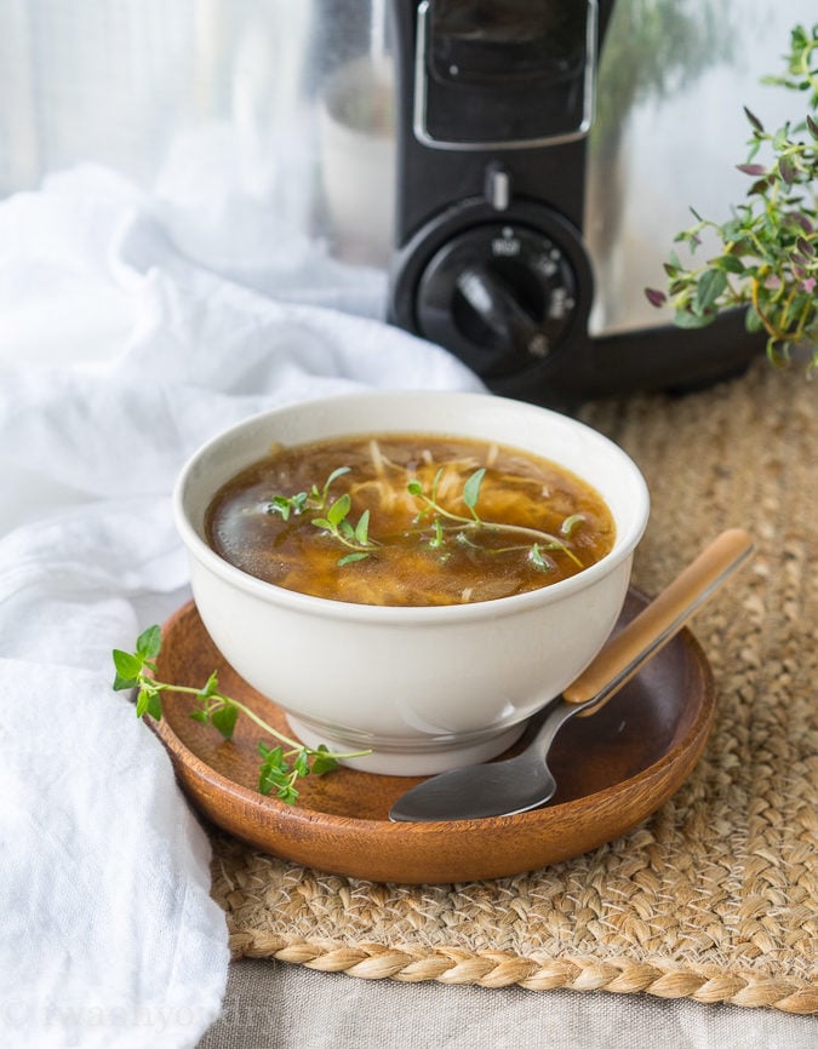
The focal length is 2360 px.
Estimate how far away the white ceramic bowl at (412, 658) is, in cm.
67.3
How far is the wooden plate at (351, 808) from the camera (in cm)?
68.9
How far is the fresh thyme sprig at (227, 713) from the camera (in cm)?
69.7
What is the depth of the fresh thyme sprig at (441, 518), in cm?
70.3
